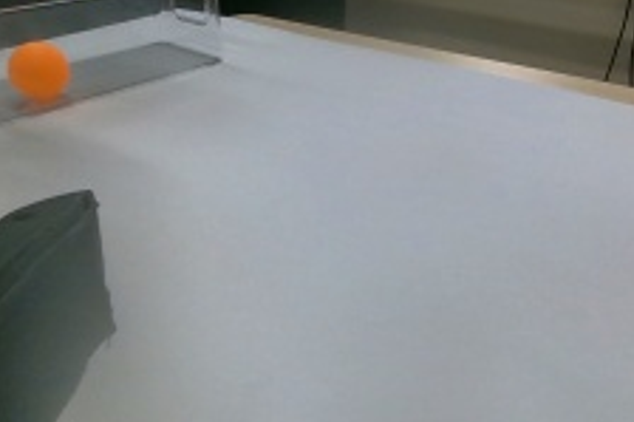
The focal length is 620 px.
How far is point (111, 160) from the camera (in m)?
0.35
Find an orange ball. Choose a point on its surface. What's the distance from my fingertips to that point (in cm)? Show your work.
Where the fingertips would meet: at (386, 219), depth ≈ 11.2 cm
Orange ball: at (38, 66), depth ≈ 40.4 cm
Forward = object depth − fingertip depth = 40.4 − 11.2 = 29.2 cm
Right of the fingertips ≈ -20.6 cm
Down from the fingertips ≈ -7.9 cm
Total distance = √(forward² + right² + down²) = √(29.2² + (-20.6)² + (-7.9)²) = 36.6 cm
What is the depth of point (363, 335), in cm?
22.1
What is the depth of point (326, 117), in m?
0.41
